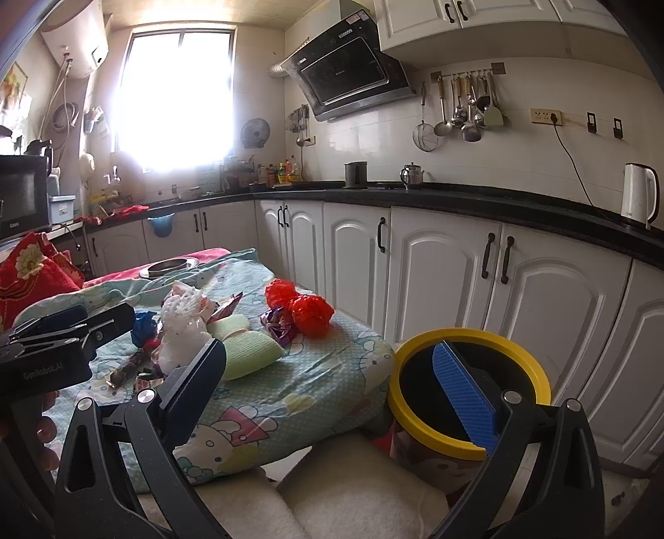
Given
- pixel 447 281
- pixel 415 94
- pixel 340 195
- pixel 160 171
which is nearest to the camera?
pixel 447 281

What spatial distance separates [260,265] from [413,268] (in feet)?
1.614

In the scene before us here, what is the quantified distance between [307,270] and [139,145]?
185.6 centimetres

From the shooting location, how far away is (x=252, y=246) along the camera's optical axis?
72.30 inches

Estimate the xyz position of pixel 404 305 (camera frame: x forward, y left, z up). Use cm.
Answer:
(89.2, -27.2, -12.0)

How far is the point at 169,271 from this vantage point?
0.596 m

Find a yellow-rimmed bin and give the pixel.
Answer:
[423, 387]

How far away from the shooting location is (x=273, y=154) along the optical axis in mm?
2225

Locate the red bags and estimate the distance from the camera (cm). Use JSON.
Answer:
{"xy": [303, 307], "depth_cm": 35.9}

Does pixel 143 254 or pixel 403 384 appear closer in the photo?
pixel 403 384

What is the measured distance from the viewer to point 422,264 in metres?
0.791

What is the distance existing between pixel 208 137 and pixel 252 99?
0.590m

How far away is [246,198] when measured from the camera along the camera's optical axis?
1723mm

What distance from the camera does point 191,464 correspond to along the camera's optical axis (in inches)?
6.24

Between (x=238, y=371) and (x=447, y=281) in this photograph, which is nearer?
(x=238, y=371)

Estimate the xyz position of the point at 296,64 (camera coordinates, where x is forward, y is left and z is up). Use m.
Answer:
(1.359, 0.238, 1.489)

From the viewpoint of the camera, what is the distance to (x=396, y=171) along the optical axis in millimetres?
1409

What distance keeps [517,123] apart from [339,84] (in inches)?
44.92

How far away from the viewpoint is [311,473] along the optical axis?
0.701 feet

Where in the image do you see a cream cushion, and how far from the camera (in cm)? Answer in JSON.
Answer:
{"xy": [332, 489], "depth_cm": 18.6}
